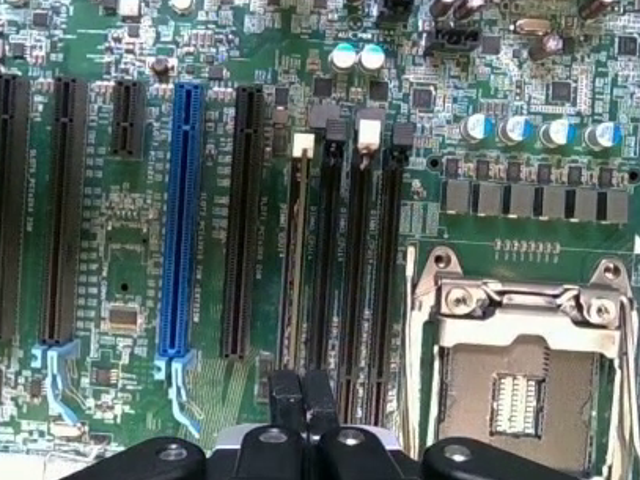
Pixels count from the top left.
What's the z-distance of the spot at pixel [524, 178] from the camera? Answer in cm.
21.5 centimeters.
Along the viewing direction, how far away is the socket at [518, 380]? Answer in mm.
216 millimeters.
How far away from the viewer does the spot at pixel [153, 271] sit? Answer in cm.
20.9 centimeters.
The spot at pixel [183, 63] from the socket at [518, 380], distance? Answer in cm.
15.5 centimeters.
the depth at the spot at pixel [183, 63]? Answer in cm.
20.6 centimeters.
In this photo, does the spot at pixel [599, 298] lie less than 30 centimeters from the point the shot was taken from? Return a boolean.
True
